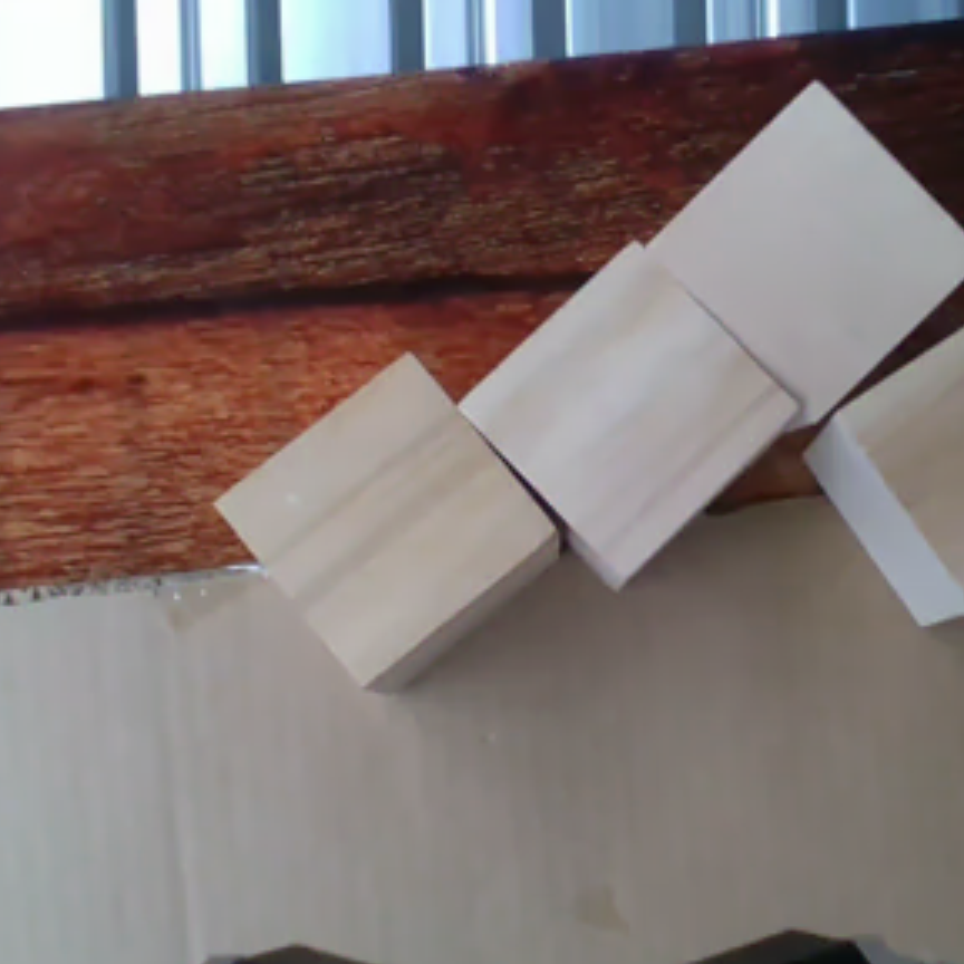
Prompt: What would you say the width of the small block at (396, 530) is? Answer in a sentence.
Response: The small block at (396, 530) measures 0.059 meters across.

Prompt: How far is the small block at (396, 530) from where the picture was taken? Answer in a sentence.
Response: The image puts the small block at (396, 530) at a depth of 0.361 meters.

